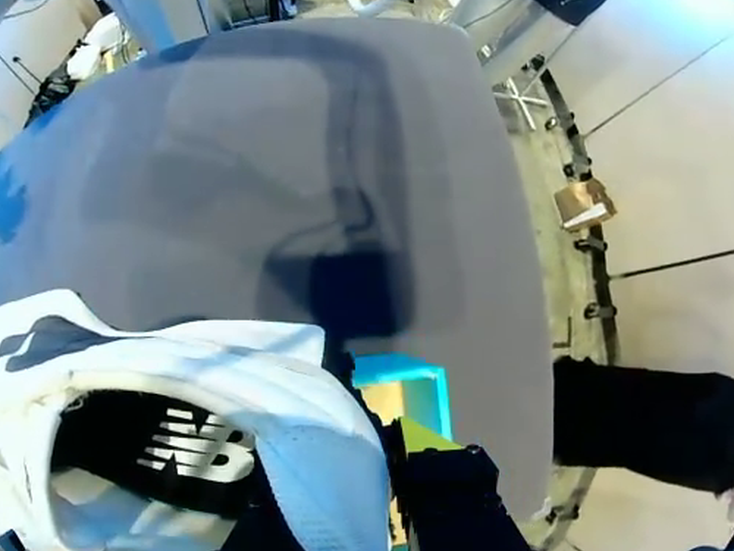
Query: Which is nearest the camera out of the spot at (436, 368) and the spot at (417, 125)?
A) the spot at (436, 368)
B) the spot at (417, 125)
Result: A) the spot at (436, 368)
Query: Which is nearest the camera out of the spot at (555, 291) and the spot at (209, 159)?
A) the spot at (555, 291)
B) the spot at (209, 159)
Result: B) the spot at (209, 159)
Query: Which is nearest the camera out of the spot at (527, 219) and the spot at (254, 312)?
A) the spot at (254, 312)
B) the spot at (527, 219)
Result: A) the spot at (254, 312)
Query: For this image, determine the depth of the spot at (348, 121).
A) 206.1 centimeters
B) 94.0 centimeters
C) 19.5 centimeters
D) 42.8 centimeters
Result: D) 42.8 centimeters
